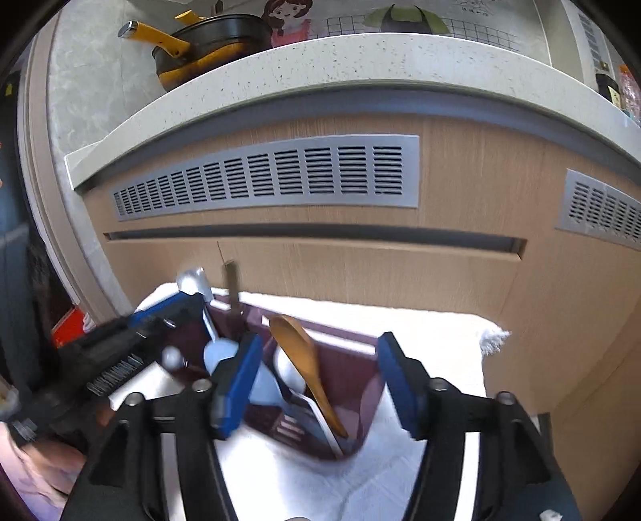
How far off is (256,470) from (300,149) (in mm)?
330

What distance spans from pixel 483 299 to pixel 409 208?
0.17 m

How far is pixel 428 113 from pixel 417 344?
0.851ft

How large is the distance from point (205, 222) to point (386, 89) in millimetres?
304

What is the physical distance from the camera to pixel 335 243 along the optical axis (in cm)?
30.9

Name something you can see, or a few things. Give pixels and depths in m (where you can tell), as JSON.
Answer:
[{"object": "wooden spoon", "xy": [305, 361]}, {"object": "white spoon", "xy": [218, 355]}, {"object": "pale countertop", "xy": [321, 60], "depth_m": 0.165}, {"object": "yellow-handled pan", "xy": [192, 44]}, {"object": "dark maroon utensil holder", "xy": [361, 385]}, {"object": "white cloth", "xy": [433, 341], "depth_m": 0.275}]

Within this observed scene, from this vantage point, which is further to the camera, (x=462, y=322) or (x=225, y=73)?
(x=462, y=322)

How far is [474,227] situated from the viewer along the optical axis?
236mm

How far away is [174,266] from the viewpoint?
434mm

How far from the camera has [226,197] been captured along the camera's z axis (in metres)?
0.31

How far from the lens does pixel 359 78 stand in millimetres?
168

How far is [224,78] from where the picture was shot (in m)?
0.19

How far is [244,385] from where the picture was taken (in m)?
0.09

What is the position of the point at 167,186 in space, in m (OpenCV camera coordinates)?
(-0.244, -0.138, 0.324)

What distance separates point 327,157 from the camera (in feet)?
0.80

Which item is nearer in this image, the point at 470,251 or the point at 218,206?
the point at 470,251

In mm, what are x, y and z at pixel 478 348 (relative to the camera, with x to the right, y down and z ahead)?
(199, 95, 252)
